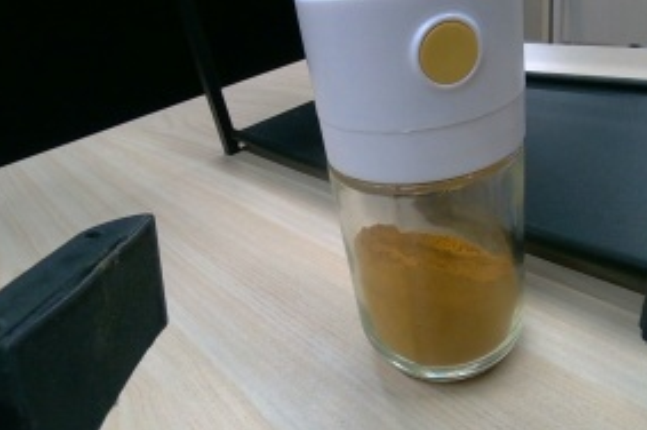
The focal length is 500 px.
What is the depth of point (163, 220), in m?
0.31
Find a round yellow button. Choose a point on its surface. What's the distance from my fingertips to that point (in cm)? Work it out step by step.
Where the fingertips would meet: at (392, 225), depth ≈ 11.2 cm
Round yellow button: at (449, 51), depth ≈ 11.3 cm
Ahead = object depth - fingertip depth = 11.3 - 11.2 = 0.1 cm
Right of the fingertips ≈ 1.3 cm
Down from the fingertips ≈ -4.0 cm
Total distance = √(ahead² + right² + down²) = √(0.1² + 1.3² + (-4.0)²) = 4.2 cm
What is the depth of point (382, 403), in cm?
16.8
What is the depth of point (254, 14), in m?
1.43
